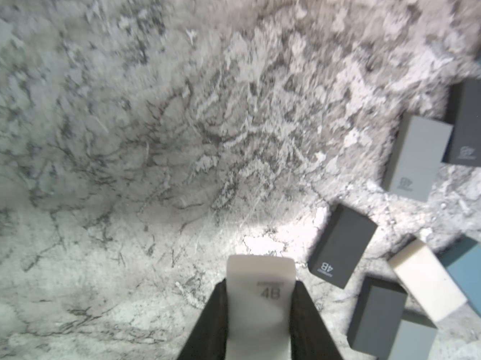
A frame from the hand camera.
Q1. Of the two ends of the x-interval covering the dark grey eraser at pixel [346, 236] and the black eraser at pixel [476, 99], which, left or right, is set by the dark grey eraser at pixel [346, 236]?
A1. Left.

Q2. To push the white eraser at pixel [421, 272] toward the dark grey eraser at pixel [346, 236], should I put my hand on the left or right side of the white eraser at pixel [421, 272], as seen from the camera?
A2. Right.

Q3. What sign is the white eraser at pixel [421, 272]'s horizontal offset from centre if leftward counts as positive, positive or negative?
A3. Negative.

